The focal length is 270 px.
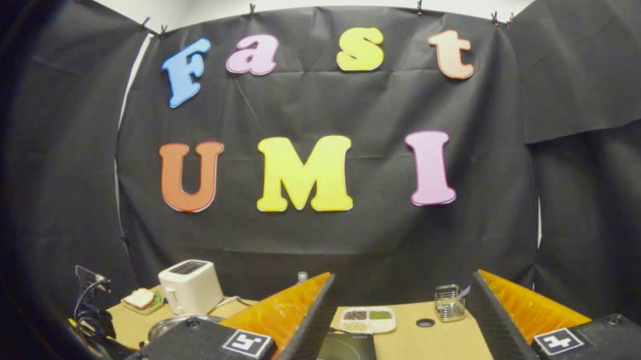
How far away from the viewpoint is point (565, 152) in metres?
0.601

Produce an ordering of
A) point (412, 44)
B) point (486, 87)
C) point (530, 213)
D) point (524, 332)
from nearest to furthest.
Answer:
point (524, 332), point (530, 213), point (486, 87), point (412, 44)

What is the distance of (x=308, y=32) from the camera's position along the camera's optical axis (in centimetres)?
99.9

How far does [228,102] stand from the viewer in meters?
1.007

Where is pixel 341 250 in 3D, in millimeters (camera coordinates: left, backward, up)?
(-66, -908, -282)

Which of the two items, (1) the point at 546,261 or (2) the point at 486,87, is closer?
(1) the point at 546,261

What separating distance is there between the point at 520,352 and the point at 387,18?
4.281 feet

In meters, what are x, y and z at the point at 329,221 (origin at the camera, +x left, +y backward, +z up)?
(-0.028, -0.935, -0.164)

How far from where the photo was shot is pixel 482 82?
0.856 meters

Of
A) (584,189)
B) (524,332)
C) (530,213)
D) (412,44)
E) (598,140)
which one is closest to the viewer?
(524,332)

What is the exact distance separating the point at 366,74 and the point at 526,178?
78.9 cm

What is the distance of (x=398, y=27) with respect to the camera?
967 millimetres

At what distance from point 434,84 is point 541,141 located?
1.618 ft

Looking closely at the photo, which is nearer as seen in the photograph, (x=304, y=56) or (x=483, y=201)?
(x=483, y=201)

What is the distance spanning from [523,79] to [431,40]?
0.442 meters

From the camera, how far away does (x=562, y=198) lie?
0.620m

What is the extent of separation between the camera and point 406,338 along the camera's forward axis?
21.01 inches

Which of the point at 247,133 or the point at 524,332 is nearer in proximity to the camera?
the point at 524,332

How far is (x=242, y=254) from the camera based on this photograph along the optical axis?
94.3cm

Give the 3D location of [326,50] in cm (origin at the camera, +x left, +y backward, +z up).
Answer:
(1.1, -99.0, 60.3)

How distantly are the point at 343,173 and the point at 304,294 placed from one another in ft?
2.741

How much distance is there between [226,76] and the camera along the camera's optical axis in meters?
1.017

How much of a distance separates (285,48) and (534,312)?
120.0cm
